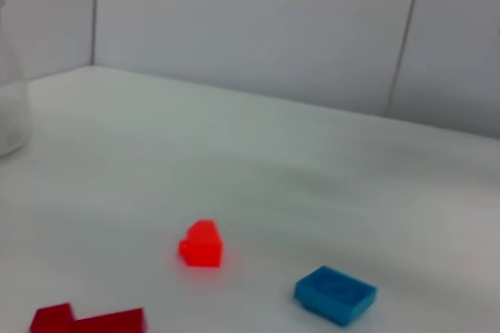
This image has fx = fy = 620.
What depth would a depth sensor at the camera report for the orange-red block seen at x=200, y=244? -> 349 millimetres
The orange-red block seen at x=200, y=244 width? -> 25 millimetres
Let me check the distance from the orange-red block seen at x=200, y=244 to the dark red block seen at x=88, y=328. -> 99 millimetres
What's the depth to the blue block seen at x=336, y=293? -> 315 millimetres
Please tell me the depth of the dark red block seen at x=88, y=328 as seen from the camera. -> 270 millimetres
